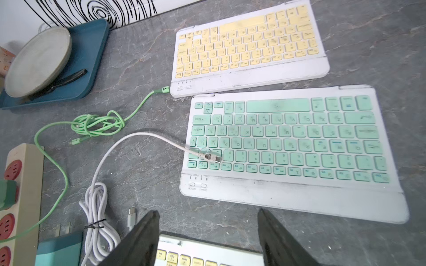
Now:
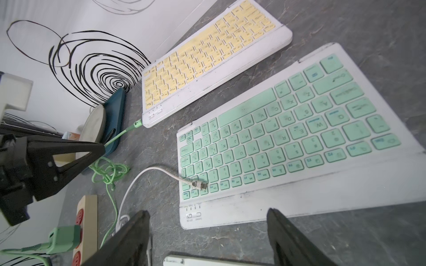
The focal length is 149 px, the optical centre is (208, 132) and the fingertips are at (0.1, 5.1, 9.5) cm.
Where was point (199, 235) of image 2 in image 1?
[202, 220]
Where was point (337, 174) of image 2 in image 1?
[342, 189]
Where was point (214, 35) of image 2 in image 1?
[260, 30]
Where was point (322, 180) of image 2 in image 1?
[330, 191]
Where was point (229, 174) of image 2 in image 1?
[246, 159]
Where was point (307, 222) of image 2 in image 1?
[312, 226]
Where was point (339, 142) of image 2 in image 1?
[350, 166]
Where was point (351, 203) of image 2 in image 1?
[346, 212]
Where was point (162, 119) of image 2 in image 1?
[188, 95]
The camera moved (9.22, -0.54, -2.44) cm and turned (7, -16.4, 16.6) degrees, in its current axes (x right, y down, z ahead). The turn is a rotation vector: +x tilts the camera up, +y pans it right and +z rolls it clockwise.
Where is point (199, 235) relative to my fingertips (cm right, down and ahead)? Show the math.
Match in image 1: (202, 220)
Lens distortion: small
Corrected for the turn = (202, 220) rotated by (-7, 16.4, -16.6) degrees = (279, 244)
Disparity in x = 279 − 199 = 80 px
Pixels from centre = 279 − 208 = 71 px
Depth = (focal length × move right − pixels from centre × move ahead) / disparity = (149 × 9.22 − 71 × (-2.44)) / 80 = (1373.78 − (-173.24)) / 80 = 1547.02 / 80 = 19.3 cm
Right of the camera ≈ -1.2 cm
Down from the camera ≈ 12.5 cm
Offset = (right, down, depth) − fingertips = (-1.2, 12.5, 19.3) − (0.1, 5.1, 9.5) = (-1.3, 7.4, 9.8) cm
If I closed now, would that point be between the fingertips? no
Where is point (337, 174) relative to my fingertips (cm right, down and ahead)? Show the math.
Match in image 1: (342, 189)
Lens distortion: small
Corrected for the turn = (342, 189) rotated by (-7, 16.4, -16.6) degrees = (485, 171)
Disparity in x = 485 − 337 = 148 px
Pixels from centre = 485 − 208 = 277 px
Depth = (focal length × move right − pixels from centre × move ahead) / disparity = (149 × 9.22 − 277 × (-2.44)) / 148 = (1373.78 − (-675.88)) / 148 = 2049.66 / 148 = 13.8 cm
Right of the camera ≈ 12.0 cm
Down from the camera ≈ 3.6 cm
Offset = (right, down, depth) − fingertips = (12.0, 3.6, 13.8) − (0.1, 5.1, 9.5) = (11.9, -1.5, 4.3) cm
If I closed now, would that point be between the fingertips? no
